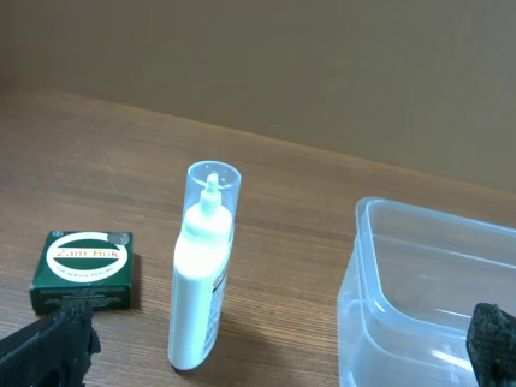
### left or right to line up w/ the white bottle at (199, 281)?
I'd say left.

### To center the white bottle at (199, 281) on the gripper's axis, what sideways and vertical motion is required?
Aligning the claw with the white bottle at (199, 281) in gripper coordinates takes 4.5 cm left and 6.7 cm down.

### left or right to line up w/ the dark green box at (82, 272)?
I'd say left.

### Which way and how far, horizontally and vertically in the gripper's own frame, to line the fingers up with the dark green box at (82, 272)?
Move the gripper 14.3 cm left and 10.6 cm down.

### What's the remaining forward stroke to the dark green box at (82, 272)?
Around 15.1 cm forward.

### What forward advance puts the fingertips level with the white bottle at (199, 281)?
That'd be 9.5 cm.

